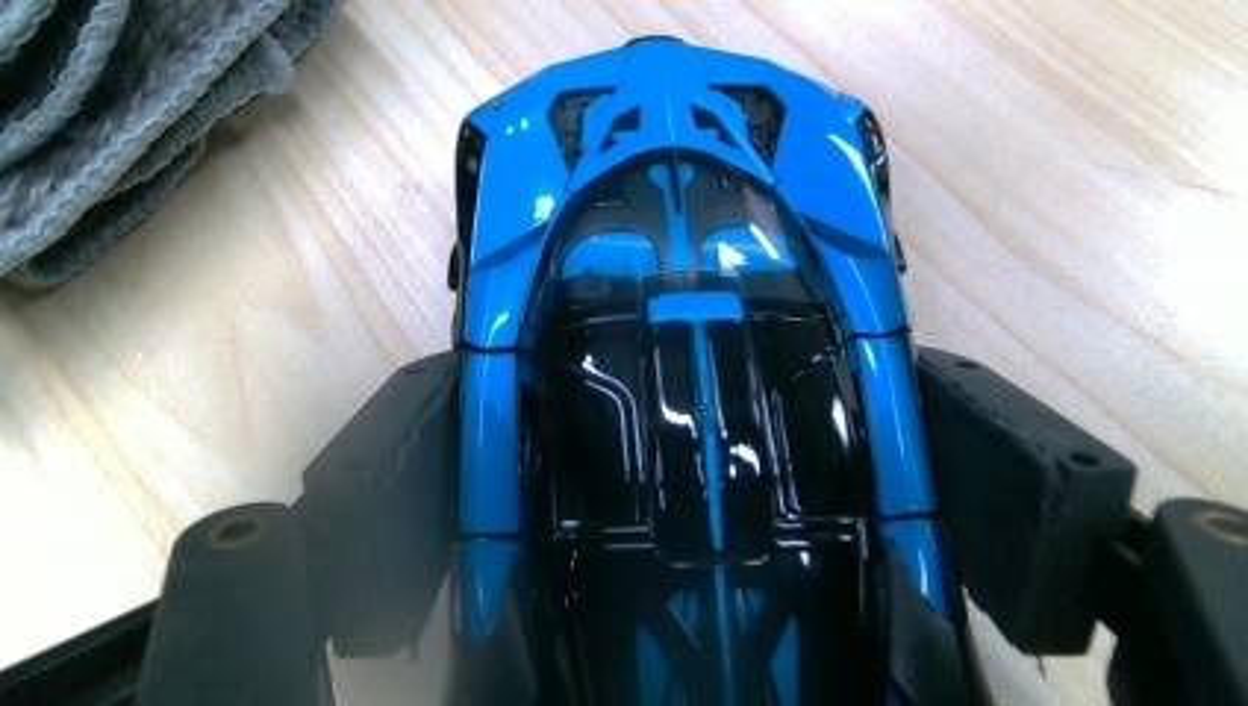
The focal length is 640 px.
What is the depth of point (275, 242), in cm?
12.2
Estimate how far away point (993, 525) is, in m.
0.069
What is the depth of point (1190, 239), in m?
0.118
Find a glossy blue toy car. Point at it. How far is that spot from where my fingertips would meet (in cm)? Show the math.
Where the fingertips would meet: pixel (673, 389), depth ≈ 11.2 cm
Glossy blue toy car: pixel (704, 563), depth ≈ 6.3 cm
Ahead = object depth − fingertip depth = 6.3 − 11.2 = -4.9 cm
Right of the fingertips ≈ -0.1 cm
Down from the fingertips ≈ 1.4 cm
Distance = √(ahead² + right² + down²) = √((-4.9)² + (-0.1)² + 1.4²) = 5.1 cm
